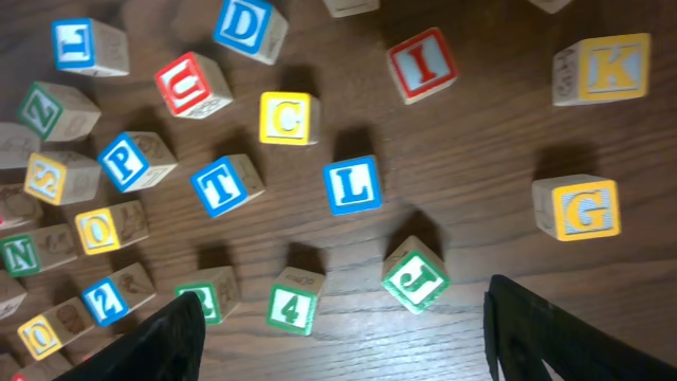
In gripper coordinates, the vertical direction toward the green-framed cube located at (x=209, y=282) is down.
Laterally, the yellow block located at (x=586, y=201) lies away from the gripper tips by 13.2 cm to the right.
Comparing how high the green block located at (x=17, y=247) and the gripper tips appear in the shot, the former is higher.
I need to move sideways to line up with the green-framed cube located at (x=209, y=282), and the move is 8.4 cm to the left.
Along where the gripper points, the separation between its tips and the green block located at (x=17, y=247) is 13.7 cm.
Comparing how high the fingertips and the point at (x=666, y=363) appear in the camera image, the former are higher.
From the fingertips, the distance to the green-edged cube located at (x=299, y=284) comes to 13.4 cm.
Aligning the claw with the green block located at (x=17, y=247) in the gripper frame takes 23.5 cm to the left and 7.2 cm down.
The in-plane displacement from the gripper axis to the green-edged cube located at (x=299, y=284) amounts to 2.4 cm to the left and 7.8 cm down.
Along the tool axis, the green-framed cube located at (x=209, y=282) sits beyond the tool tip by 10.9 cm.
